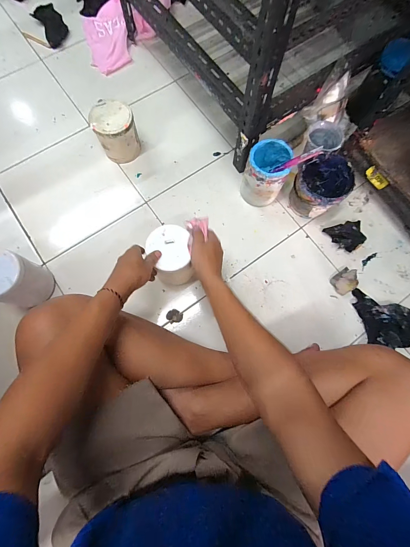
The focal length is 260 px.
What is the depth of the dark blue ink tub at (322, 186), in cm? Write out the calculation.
Edge pixels: (289, 206), (351, 166)
Physical span ≈ 18.5 cm
Span in pixels = sqrt((351 - 289)^2 + (206 - 166)^2) = 74 px
Distance from the camera = focal length * physical span / span in pixels = 260 * 18.5 / 74 = 65.0 cm
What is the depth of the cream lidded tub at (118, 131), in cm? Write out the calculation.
Edge pixels: (99, 100), (134, 160)
Physical span ≈ 18.3 cm
Span in pixels = sqrt((134 - 99)^2 + (160 - 100)^2) = 69 px
Distance from the camera = focal length * physical span / span in pixels = 260 * 18.3 / 69 = 69.0 cm
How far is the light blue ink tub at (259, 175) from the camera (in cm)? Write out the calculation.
Edge pixels: (276, 139), (256, 207)
Physical span ≈ 17.7 cm
Span in pixels = sqrt((276 - 256)^2 + (207 - 139)^2) = 71 px
Distance from the camera = focal length * physical span / span in pixels = 260 * 17.7 / 71 = 64.8 cm
